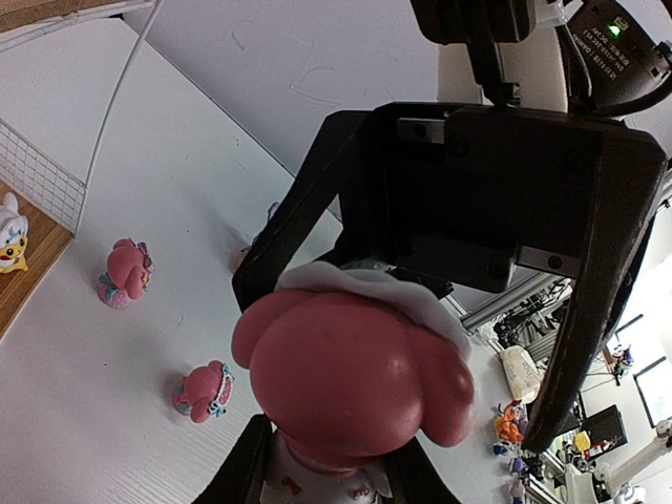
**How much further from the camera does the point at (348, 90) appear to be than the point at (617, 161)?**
~52.5 cm.

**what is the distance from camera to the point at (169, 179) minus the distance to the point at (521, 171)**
~33.5 cm.

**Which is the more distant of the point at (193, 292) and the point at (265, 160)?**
The point at (265, 160).

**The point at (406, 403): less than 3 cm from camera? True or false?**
False.

